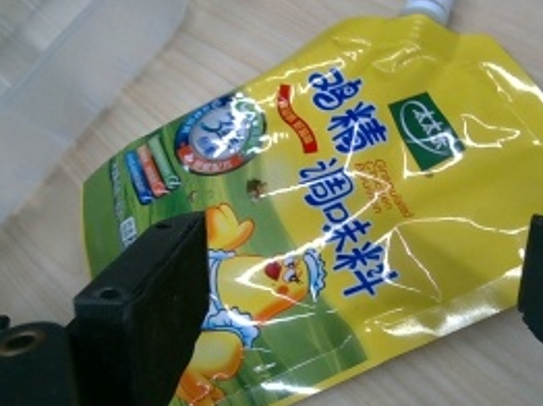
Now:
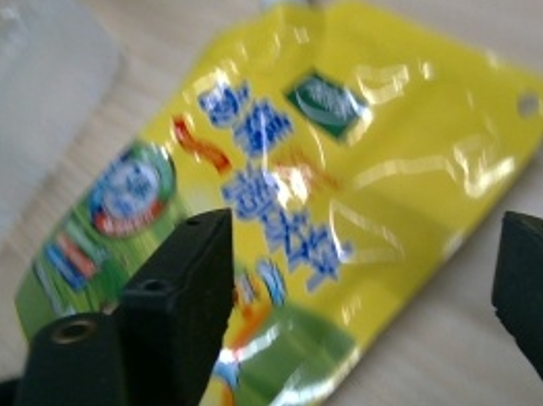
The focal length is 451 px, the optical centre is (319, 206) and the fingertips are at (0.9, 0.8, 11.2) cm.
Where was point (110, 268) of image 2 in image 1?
[177, 195]
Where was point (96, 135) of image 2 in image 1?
[156, 76]
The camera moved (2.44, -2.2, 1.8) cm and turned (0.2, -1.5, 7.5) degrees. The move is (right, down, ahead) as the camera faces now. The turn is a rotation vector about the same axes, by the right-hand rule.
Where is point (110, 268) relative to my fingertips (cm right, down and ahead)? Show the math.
Match in image 1: (177, 195)
Lens distortion: small
Without the rotation = (177, 195) rotated by (-0.2, 1.5, -7.5) degrees = (190, 214)
Parallax in x = 190 - 110 = 80 px
Pixels from centre = 190 - 319 = -129 px
Depth = (focal length * move right - pixels from centre * move ahead) / parallax = (451 * 2.44 - (-129) * 1.8) / 80 = (1100.44 - (-232.2)) / 80 = 1332.64 / 80 = 16.7 cm
Right of the camera = (x - centre x) * depth / focal length = (110 - 319) * 16.7 / 451 = -7.7 cm
Down from the camera = (y - centre y) * depth / focal length = (268 - 206) * 16.7 / 451 = 2.3 cm
Offset = (right, down, depth) - fingertips = (-7.7, 2.3, 16.7) - (0.9, 0.8, 11.2) = (-8.6, 1.5, 5.5) cm
Would closing now pinch that exact spot? no
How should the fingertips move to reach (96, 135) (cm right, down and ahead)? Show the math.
Match in image 1: (156, 76)
Lens distortion: small
Without the rotation = (156, 76) rotated by (-0.2, 1.5, -7.5) degrees = (154, 100)
Parallax in x = 154 - 96 = 58 px
Pixels from centre = 154 - 319 = -165 px
Depth = (focal length * move right - pixels from centre * move ahead) / parallax = (451 * 2.44 - (-165) * 1.8) / 58 = (1100.44 - (-297)) / 58 = 1397.44 / 58 = 24.1 cm
Right of the camera = (x - centre x) * depth / focal length = (96 - 319) * 24.1 / 451 = -11.9 cm
Down from the camera = (y - centre y) * depth / focal length = (135 - 206) * 24.1 / 451 = -3.8 cm
Offset = (right, down, depth) - fingertips = (-11.9, -3.8, 24.1) - (0.9, 0.8, 11.2) = (-12.8, -4.6, 12.9) cm
Would closing now pinch that exact spot? no
